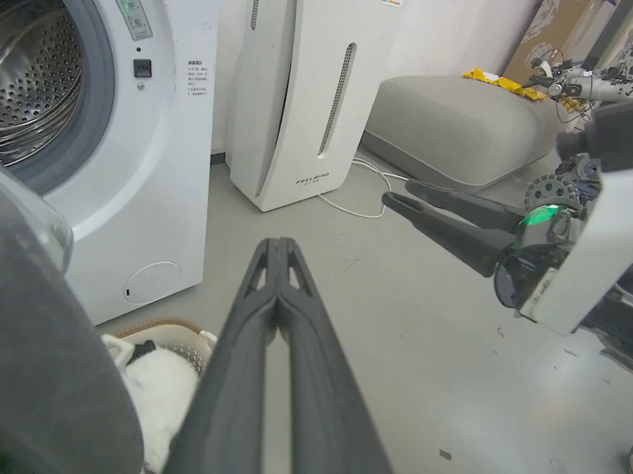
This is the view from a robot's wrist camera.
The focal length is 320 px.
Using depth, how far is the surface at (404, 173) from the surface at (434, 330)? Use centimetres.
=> 82.9 centimetres
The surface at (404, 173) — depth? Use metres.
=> 1.474 metres
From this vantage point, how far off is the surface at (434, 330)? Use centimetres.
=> 83.3 centimetres
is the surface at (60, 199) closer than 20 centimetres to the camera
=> No
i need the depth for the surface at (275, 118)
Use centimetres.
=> 82.4 centimetres
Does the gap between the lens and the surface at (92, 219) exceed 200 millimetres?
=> Yes
